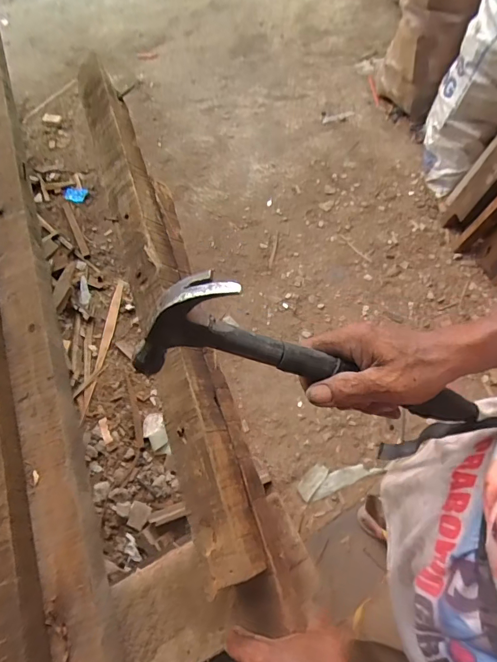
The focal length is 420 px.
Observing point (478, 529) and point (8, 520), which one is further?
point (8, 520)

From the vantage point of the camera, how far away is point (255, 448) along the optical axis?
1301 millimetres

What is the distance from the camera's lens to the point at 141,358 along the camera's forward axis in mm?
325

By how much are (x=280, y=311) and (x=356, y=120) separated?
0.922 m

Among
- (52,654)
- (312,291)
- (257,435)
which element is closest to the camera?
(52,654)

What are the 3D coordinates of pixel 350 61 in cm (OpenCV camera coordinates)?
(46.4, -122.0, 191.3)

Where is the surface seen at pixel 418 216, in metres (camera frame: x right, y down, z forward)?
(0.624, -0.421, 1.552)

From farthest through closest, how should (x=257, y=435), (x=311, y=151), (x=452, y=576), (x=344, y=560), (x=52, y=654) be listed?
(x=311, y=151) > (x=257, y=435) > (x=344, y=560) > (x=52, y=654) > (x=452, y=576)

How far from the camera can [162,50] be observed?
2107 millimetres

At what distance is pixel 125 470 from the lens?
4.290ft

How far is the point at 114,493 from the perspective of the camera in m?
1.272

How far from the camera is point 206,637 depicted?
0.422 metres

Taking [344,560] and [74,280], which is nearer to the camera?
[344,560]

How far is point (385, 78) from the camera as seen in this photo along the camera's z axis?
5.280ft

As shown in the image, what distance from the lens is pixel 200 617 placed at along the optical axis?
430 mm

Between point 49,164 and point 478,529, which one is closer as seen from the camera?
point 478,529

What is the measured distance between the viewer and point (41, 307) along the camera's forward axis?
0.556 metres

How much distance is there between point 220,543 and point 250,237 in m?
1.362

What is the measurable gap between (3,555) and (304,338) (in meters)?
1.161

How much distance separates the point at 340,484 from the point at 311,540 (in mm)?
174

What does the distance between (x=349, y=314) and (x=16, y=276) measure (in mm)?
1147

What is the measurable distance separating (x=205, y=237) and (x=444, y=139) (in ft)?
2.978

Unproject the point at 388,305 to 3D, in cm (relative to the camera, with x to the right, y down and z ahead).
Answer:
(48.5, -8.9, 146.4)
